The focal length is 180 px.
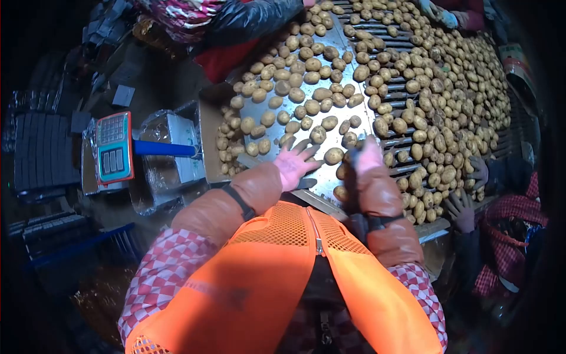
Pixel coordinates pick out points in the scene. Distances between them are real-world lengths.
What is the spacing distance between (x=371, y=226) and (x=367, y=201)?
0.203 feet

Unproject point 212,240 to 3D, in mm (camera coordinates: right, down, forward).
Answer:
(-117, 126, 296)

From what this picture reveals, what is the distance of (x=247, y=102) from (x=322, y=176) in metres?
0.343

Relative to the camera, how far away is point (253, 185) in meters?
0.389

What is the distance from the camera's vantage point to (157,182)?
86.3cm

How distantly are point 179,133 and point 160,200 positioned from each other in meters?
0.397

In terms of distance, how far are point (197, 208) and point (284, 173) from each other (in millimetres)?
227

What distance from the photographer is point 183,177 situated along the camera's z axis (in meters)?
0.854

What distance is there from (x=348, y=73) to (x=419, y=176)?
0.400 metres

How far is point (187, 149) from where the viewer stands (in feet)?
2.987

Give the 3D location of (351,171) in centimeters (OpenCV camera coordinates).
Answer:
(21.8, 0.3, 50.4)

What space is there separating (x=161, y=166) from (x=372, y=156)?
1.126 m

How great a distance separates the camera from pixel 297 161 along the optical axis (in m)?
0.467

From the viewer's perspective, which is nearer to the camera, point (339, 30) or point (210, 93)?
point (339, 30)

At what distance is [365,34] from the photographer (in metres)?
0.434

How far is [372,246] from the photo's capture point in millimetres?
330

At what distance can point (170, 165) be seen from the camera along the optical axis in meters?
1.037

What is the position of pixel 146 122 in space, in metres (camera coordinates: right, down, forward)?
(-0.748, -0.280, 0.817)

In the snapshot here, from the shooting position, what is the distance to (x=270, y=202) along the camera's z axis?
40.4 centimetres
